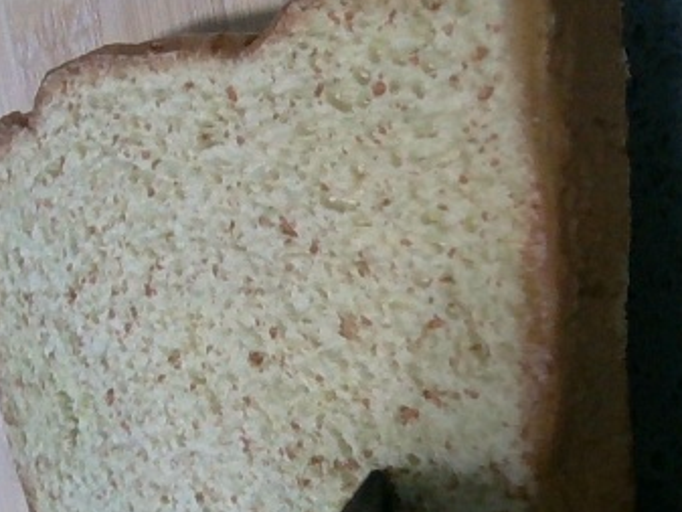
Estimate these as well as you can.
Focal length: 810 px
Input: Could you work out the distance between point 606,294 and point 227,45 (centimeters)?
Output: 5.8
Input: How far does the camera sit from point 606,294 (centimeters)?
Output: 7.8
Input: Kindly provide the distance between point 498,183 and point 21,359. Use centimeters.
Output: 11.9
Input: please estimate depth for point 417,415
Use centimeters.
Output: 8.8
